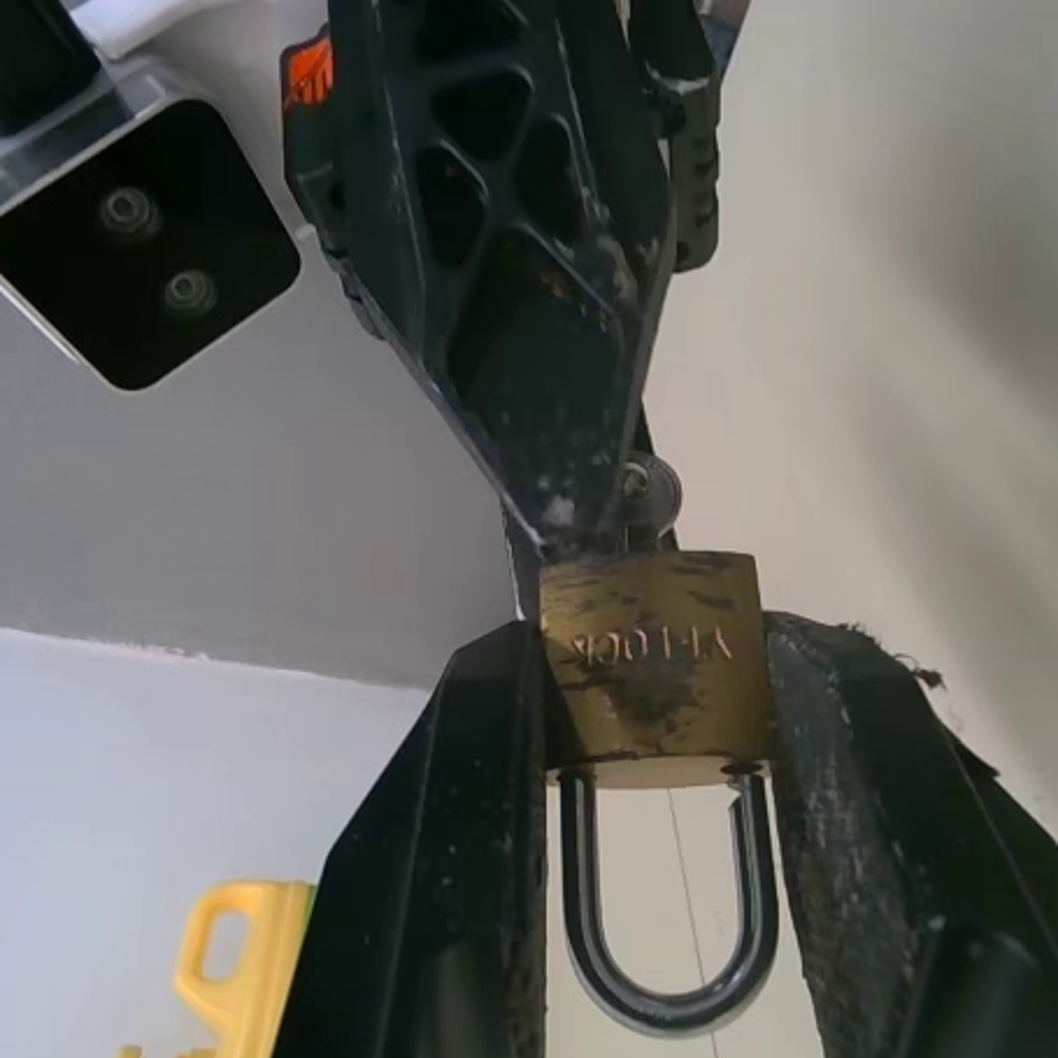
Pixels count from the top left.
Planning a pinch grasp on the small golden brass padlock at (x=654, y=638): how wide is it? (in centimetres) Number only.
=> 2.1
